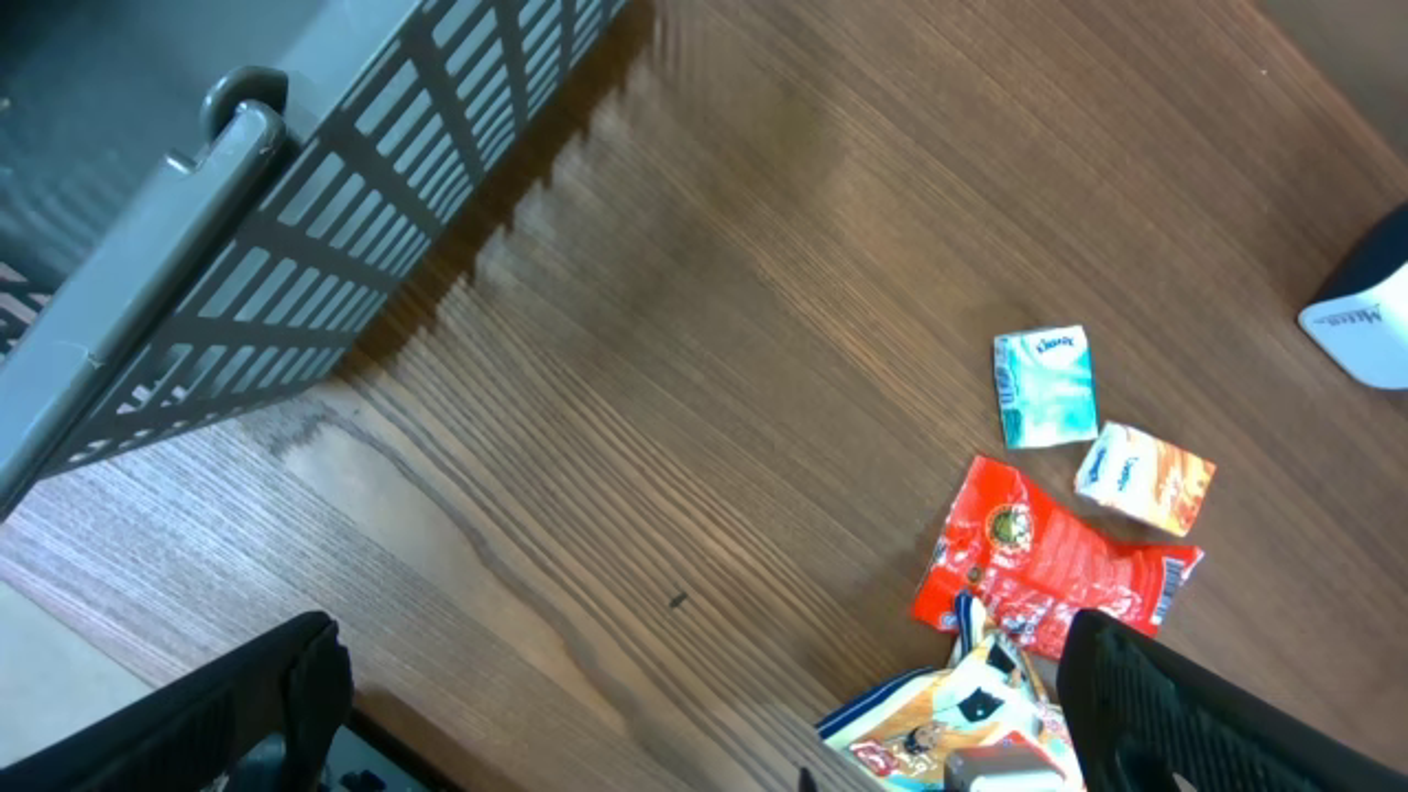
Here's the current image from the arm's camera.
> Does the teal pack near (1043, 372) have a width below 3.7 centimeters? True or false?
false
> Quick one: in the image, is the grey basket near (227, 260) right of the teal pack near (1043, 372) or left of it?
left
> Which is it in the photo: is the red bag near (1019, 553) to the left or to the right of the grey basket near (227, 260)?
right
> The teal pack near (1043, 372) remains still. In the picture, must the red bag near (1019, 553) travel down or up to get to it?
up
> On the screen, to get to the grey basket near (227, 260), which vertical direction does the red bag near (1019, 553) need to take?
up
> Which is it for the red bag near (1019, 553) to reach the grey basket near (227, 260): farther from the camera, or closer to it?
closer
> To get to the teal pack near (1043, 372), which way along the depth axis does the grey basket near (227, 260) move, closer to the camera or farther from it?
farther
